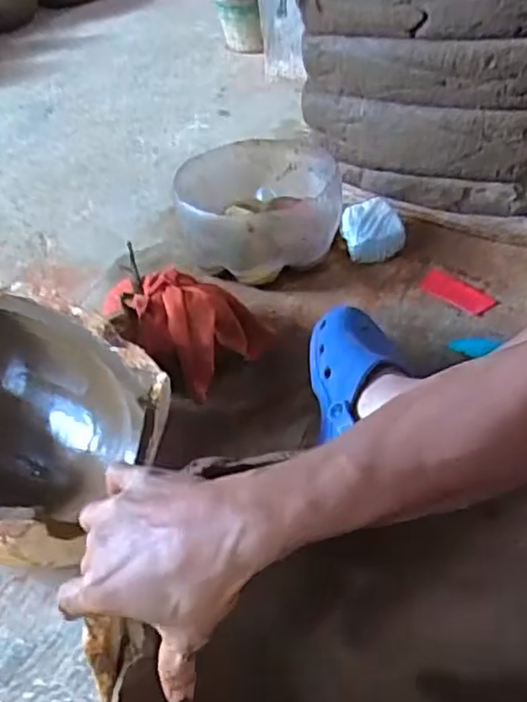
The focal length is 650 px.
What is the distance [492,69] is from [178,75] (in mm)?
1034

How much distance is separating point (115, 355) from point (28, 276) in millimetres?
462

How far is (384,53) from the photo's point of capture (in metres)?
0.925

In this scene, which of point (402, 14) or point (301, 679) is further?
point (402, 14)

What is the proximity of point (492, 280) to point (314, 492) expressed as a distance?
25.05 inches

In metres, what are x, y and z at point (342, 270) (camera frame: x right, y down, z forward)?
(0.111, -0.112, 0.927)

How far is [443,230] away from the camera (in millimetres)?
1011

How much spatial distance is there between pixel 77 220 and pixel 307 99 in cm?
45.0

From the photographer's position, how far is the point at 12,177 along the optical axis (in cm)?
128.7

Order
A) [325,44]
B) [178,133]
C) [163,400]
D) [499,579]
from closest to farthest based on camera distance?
[499,579], [163,400], [325,44], [178,133]

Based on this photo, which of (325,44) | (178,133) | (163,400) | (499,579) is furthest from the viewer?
(178,133)

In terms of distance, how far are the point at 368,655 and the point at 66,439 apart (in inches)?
15.03

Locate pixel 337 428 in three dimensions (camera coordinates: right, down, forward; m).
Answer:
(0.072, 0.077, 0.635)

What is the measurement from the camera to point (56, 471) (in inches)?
26.84

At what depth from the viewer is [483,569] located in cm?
49.2

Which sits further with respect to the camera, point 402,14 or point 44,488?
point 402,14

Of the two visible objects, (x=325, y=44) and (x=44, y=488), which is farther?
(x=325, y=44)

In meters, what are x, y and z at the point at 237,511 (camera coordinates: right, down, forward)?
(-0.015, 0.089, 0.356)

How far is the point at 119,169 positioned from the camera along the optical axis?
1.273m

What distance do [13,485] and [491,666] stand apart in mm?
474

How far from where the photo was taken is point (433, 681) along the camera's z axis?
0.480m

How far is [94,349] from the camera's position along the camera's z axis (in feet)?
2.198

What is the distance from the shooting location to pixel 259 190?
105.4cm
